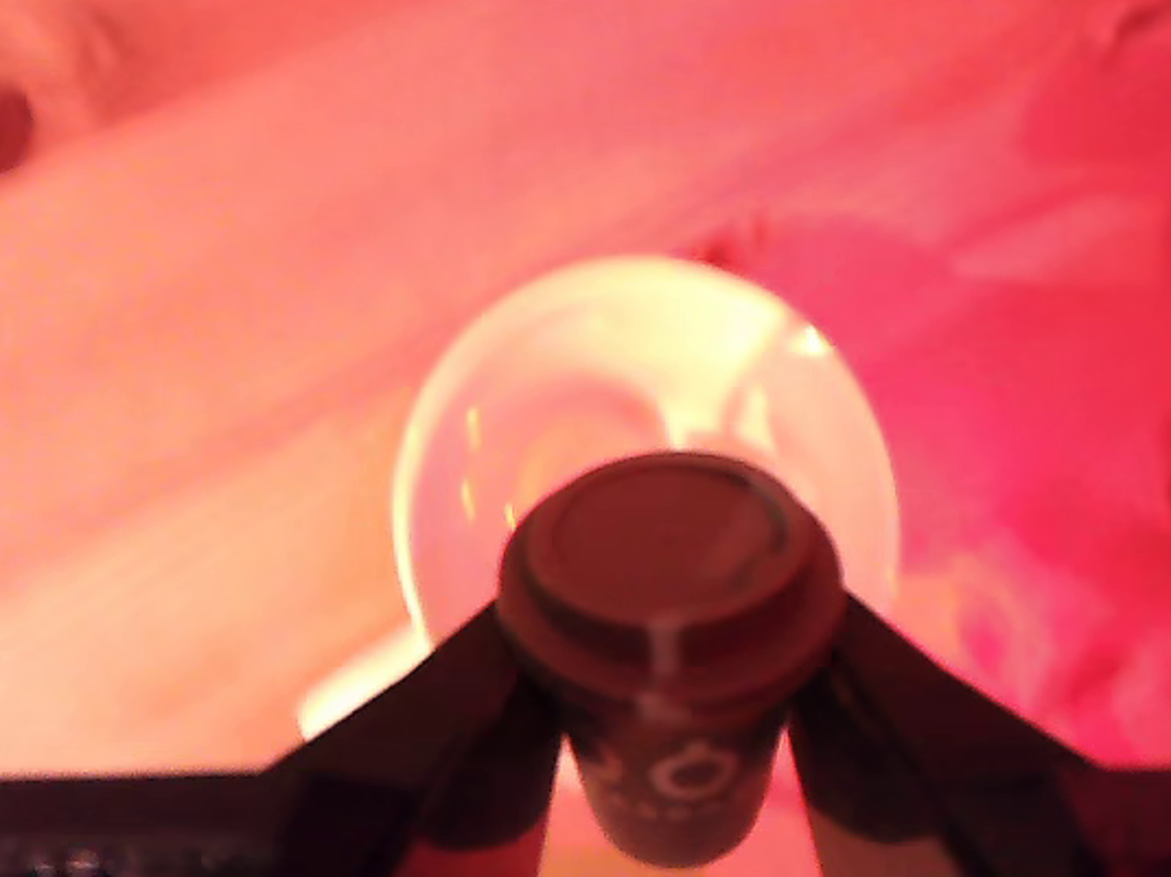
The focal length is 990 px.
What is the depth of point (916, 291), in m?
0.256
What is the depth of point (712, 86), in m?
0.268
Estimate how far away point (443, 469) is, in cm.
16.7
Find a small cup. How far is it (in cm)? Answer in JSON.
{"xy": [673, 582], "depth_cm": 8.8}
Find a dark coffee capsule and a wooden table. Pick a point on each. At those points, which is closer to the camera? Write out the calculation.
Dark coffee capsule: at (670, 650), depth ≈ 8.5 cm
Wooden table: at (250, 265), depth ≈ 24.9 cm
Compare the depths: 8.5 < 24.9
Closer to the camera: dark coffee capsule
